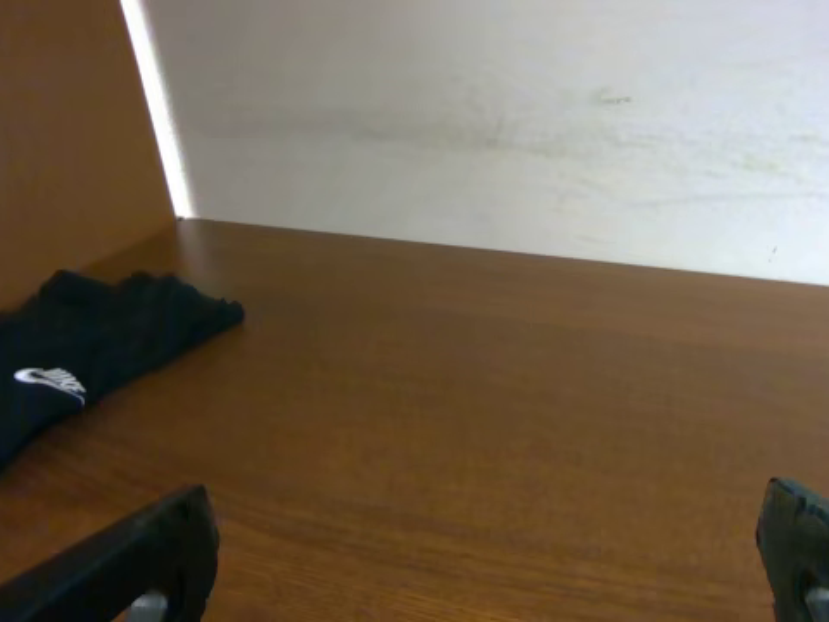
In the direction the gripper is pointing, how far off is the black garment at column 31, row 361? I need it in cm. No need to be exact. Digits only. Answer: 26
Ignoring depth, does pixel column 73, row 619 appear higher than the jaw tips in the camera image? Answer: no
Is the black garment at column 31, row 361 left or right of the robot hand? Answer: left
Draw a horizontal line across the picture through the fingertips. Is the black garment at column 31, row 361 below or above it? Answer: above
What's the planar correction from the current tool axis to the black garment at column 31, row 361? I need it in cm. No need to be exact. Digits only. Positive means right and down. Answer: (-32, 13)
